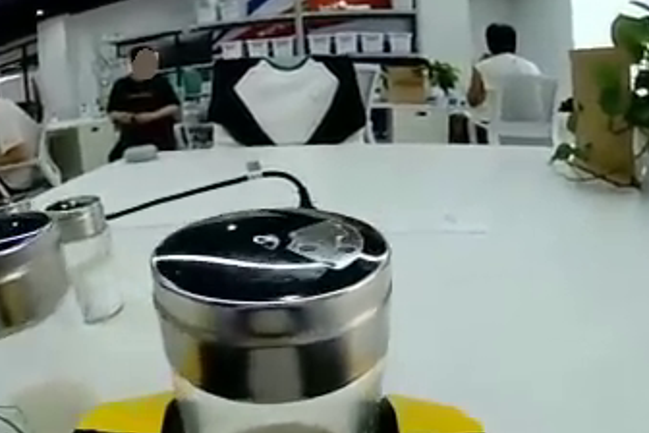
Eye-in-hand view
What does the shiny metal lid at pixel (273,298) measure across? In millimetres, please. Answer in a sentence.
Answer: To grasp the shiny metal lid at pixel (273,298), the gripper must open about 45 mm.
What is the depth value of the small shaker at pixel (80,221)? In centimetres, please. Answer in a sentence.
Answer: Looking through the camera, the small shaker at pixel (80,221) is about 25.5 cm away.
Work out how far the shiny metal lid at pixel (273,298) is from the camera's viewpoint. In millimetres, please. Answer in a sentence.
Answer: The distance between the lens and the shiny metal lid at pixel (273,298) is 70 mm.
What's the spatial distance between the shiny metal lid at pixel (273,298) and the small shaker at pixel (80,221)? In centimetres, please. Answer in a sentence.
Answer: The shiny metal lid at pixel (273,298) and the small shaker at pixel (80,221) are 22.9 cm apart.
